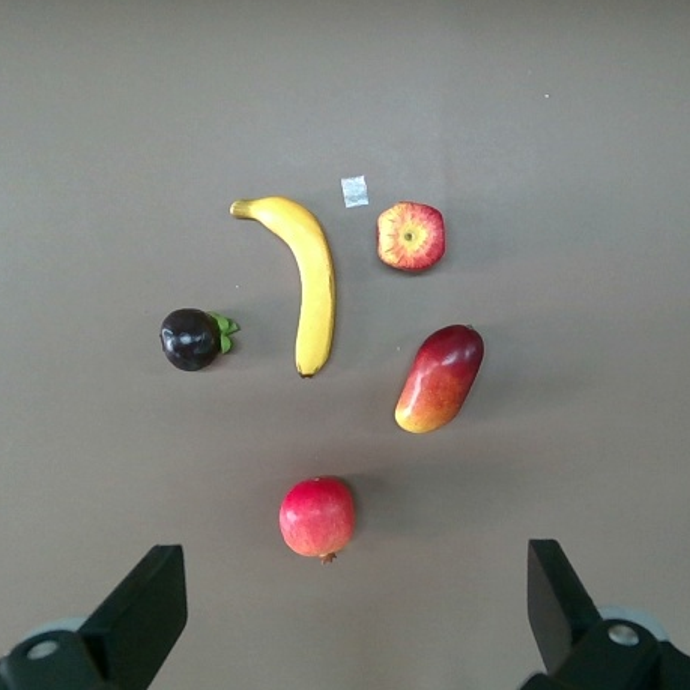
Would the banana have to move rightward in the image to sit directly above or below the apple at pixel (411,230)? yes
Which side edge of the image is the banana not nearer to than the apple, left or right? right
